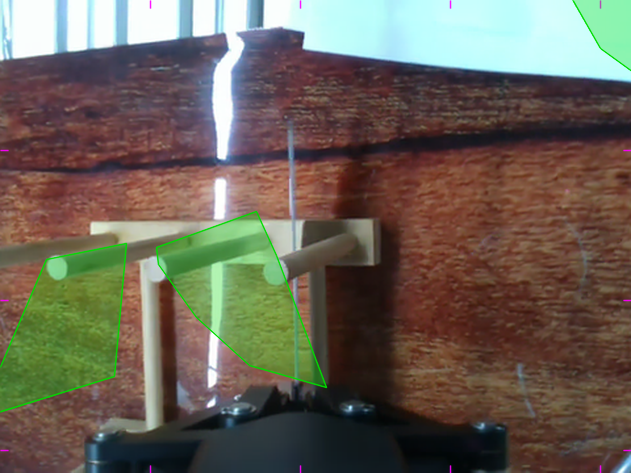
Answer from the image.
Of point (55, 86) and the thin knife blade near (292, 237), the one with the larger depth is point (55, 86).
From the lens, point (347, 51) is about 26.6 cm away.
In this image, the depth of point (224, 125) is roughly 30.6 cm.
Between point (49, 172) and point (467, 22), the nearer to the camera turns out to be point (467, 22).
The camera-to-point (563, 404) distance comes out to 26.4 cm.
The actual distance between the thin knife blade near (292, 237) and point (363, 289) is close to 4.4 cm.
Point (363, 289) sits 28.9 cm from the camera.
